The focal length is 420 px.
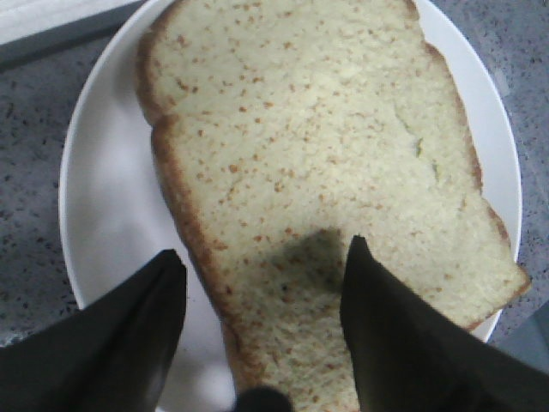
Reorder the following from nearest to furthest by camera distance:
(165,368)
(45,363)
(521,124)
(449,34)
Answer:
(45,363), (165,368), (449,34), (521,124)

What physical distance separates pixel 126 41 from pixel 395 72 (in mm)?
90

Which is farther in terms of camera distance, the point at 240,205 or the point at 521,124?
the point at 521,124

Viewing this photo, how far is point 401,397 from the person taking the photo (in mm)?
85

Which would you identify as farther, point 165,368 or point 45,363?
point 165,368

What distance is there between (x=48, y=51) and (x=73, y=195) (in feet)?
0.173

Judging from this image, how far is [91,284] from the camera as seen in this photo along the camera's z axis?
0.426 ft

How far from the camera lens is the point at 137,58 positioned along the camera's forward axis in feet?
0.394

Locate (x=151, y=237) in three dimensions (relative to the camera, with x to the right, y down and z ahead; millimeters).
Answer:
(-44, 18, 149)

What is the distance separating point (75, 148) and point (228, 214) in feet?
0.165

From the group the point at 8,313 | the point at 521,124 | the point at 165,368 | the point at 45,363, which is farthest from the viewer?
the point at 521,124

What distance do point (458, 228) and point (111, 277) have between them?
12.1 cm

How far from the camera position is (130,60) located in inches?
5.40

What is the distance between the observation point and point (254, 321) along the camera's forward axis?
0.408 ft

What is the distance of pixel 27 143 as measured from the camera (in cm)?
14.1

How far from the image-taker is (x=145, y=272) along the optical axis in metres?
0.102

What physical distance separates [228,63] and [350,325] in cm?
8.3

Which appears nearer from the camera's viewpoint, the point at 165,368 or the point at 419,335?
the point at 419,335

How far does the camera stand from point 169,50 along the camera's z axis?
11.9 cm

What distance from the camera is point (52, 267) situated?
0.466ft

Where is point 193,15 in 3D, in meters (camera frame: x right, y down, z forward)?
(-0.024, -0.049, 0.122)

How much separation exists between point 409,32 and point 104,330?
133 millimetres

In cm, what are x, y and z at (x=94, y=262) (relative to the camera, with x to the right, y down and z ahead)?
(-5.7, 2.4, 13.3)
